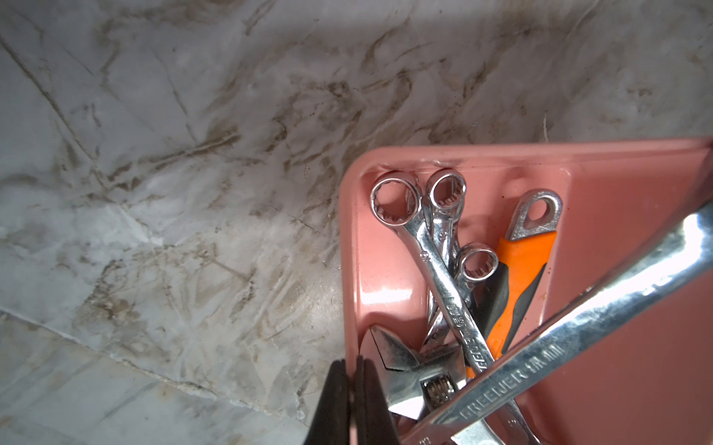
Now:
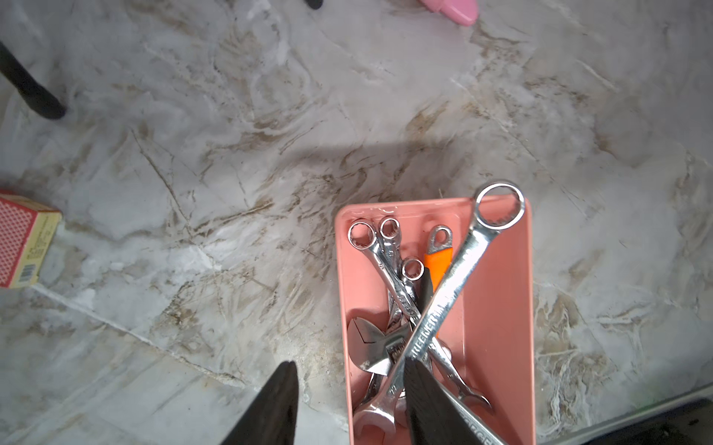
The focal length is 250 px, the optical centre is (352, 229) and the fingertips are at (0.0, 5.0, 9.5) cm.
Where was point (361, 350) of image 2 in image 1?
[381, 377]
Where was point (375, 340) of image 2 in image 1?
[403, 368]
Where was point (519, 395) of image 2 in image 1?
out of view
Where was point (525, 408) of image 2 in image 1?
out of view
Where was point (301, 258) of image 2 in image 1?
[291, 233]
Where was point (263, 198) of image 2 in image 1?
[221, 126]
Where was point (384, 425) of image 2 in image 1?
out of view
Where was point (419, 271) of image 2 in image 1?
[489, 268]
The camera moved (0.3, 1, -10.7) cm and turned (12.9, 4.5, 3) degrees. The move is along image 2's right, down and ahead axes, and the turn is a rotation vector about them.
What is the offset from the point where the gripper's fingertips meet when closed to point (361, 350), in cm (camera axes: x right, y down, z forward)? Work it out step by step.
Same point in image 1: (381, 377)
Lens distortion: small
With the camera's turn undone = (381, 377) rotated by (-12.9, -4.5, -3) degrees = (375, 463)
Disparity in y = 463 − 350 = 113 px
Pixels from centre = 463 − 229 = 234 px
Depth = (focal length × move down − pixels from centre × move ahead) / disparity = (250 × 1 − 234 × (-10.7)) / 113 = (250 − (-2503.8)) / 113 = 2753.8 / 113 = 24.4 cm
Right of the camera ≈ 0.9 cm
Down from the camera ≈ 11.0 cm
Offset = (right, down, depth) − fingertips = (0.9, 11.0, 24.4) − (0.0, 5.0, 9.5) = (0.9, 6.0, 14.9) cm
If I closed now, would that point be between the fingertips? no
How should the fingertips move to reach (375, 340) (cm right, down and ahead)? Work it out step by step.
Same point in image 1: (403, 368)
Lens distortion: small
With the camera's turn undone = (403, 368) rotated by (-12.9, -4.5, -3) degrees = (400, 448)
Disparity in y = 448 − 340 = 108 px
Pixels from centre = 448 − 229 = 219 px
Depth = (focal length × move down − pixels from centre × move ahead) / disparity = (250 × 1 − 219 × (-10.7)) / 108 = (250 − (-2343.3)) / 108 = 2593.3 / 108 = 24.0 cm
Right of the camera ≈ 2.2 cm
Down from the camera ≈ 9.9 cm
Offset = (right, down, depth) − fingertips = (2.2, 9.9, 24.0) − (0.0, 5.0, 9.5) = (2.2, 4.9, 14.5) cm
If I closed now, would that point be between the fingertips? no
